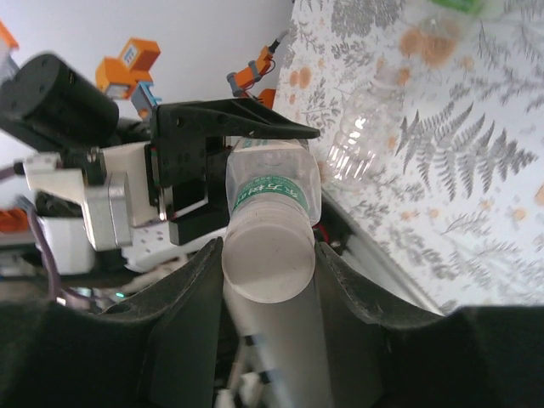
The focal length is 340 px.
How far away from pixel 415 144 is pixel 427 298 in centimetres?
18.5

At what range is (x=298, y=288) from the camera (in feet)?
0.476

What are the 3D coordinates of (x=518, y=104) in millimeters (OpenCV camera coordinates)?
(220, -88, 298)

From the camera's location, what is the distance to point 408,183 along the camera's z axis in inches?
16.26

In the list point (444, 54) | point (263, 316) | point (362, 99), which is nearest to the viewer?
point (444, 54)

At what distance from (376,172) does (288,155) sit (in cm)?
29.8

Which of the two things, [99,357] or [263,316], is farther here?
[263,316]

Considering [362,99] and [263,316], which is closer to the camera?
[362,99]

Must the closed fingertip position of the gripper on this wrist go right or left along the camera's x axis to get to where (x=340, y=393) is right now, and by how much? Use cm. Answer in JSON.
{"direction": "right", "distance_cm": 2.1}

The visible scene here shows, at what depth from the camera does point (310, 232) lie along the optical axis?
0.143 m

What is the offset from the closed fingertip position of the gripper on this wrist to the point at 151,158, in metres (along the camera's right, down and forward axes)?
(-0.088, -0.051, 0.095)

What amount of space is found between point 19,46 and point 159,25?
23.5 cm

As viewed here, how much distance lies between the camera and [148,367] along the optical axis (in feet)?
0.201

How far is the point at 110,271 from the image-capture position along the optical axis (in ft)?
1.665

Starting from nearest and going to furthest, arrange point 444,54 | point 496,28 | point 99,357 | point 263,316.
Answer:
1. point 99,357
2. point 496,28
3. point 444,54
4. point 263,316

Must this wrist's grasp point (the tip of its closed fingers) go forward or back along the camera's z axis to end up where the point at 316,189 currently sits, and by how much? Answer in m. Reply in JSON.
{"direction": "forward", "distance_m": 0.056}

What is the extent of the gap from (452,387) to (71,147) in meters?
0.297

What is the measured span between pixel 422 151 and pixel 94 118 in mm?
343

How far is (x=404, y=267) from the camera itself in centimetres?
42.5

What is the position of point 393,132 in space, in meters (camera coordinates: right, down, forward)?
(0.155, -0.091, 0.429)

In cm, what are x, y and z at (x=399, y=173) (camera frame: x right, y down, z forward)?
(16.0, -3.7, 42.5)

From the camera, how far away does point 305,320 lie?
2.135ft

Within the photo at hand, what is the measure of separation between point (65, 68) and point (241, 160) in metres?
0.156

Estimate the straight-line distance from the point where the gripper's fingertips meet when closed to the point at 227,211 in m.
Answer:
0.134

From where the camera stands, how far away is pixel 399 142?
0.423 metres

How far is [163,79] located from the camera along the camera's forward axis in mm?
677

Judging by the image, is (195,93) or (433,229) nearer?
(433,229)
